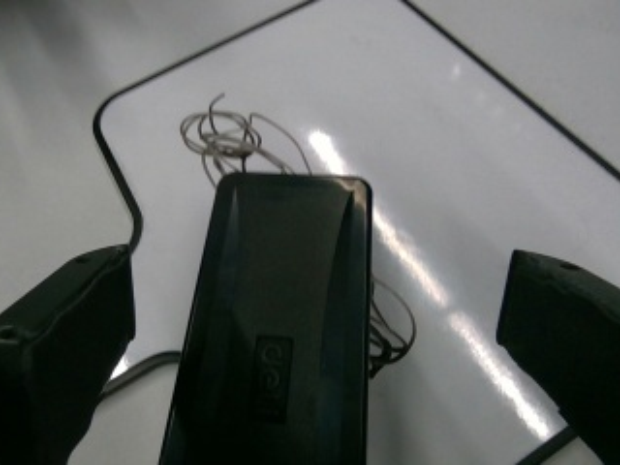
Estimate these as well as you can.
How far is the black eraser block at pixel [274, 318] from where the picture was taken (cm)? 11.3 centimeters
Okay, the surface at [378, 30] versus the surface at [533, 202]: which one's closer to the camera? The surface at [533, 202]
What's the range from the camera to the surface at [163, 105] (cm)? 18.7 centimeters
From the camera's point of view, how much farther is the surface at [551, 179] than the surface at [407, 316] (cm)? 2.2 centimeters
Depth check: which is nearer the camera, the surface at [138, 287] or the surface at [35, 196]? The surface at [138, 287]
